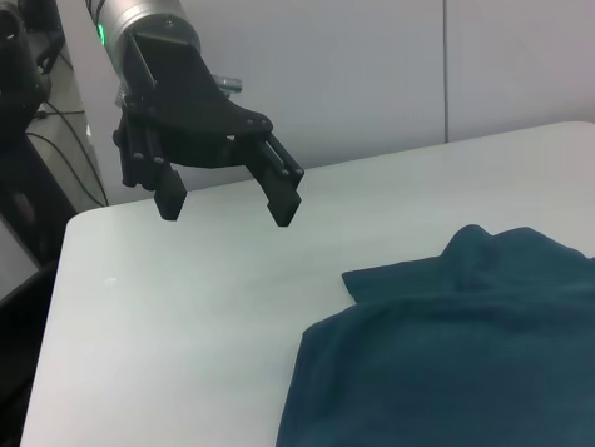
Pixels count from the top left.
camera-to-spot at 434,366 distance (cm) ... 52.3
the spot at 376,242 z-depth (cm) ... 69.2
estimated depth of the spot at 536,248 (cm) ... 63.4
